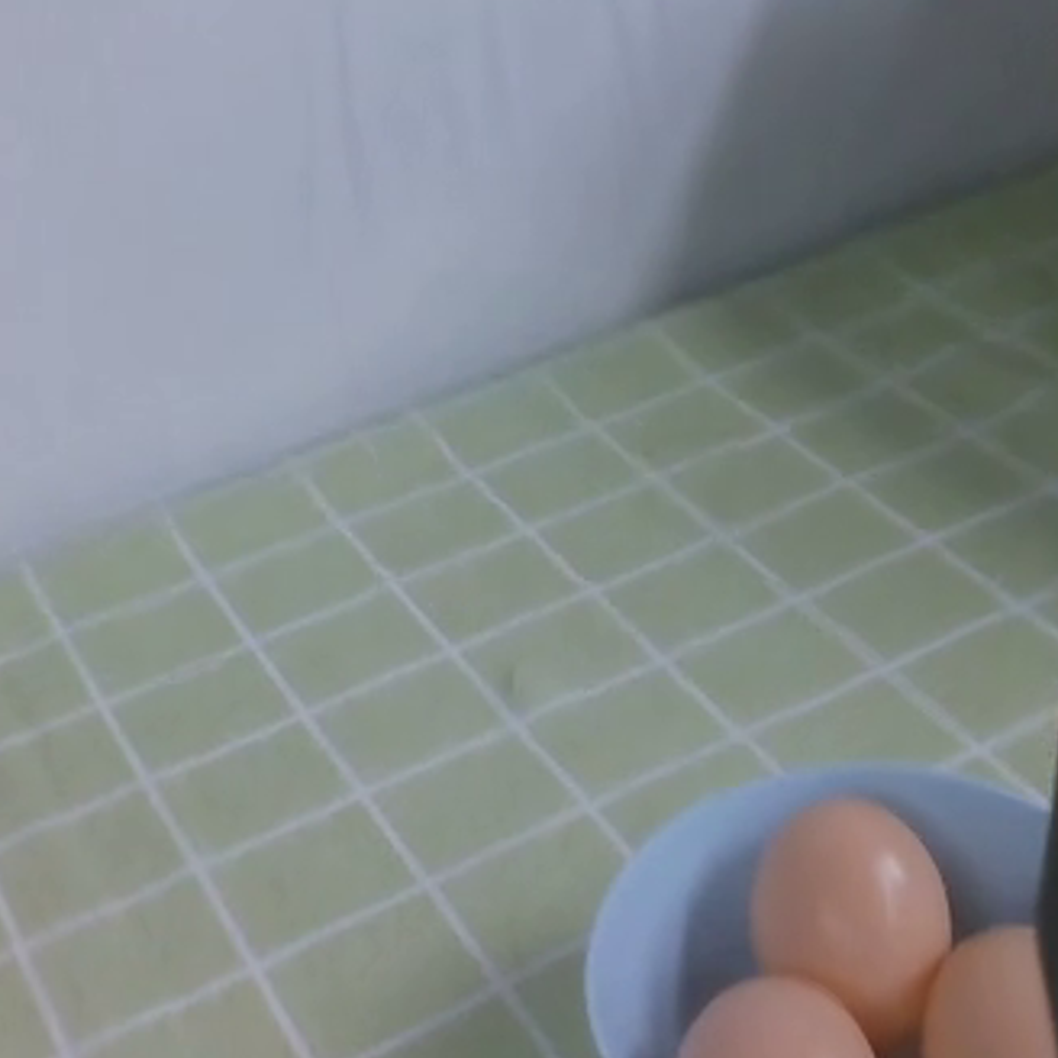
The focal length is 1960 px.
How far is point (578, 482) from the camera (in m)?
0.67
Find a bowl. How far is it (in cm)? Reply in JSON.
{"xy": [669, 946], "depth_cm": 43.3}
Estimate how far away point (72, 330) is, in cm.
63.6
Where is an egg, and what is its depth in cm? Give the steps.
Location: (849, 891)
Endpoints: (769, 852), (936, 966)
Apparent span = √((936 - 769)² + (966 - 852)²) = 202 px
True span ≈ 4.2 cm
Distance from the camera = focal length · true span / apparent span = 1960 · 4.2 / 202 = 40.8 cm
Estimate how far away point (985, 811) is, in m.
0.45
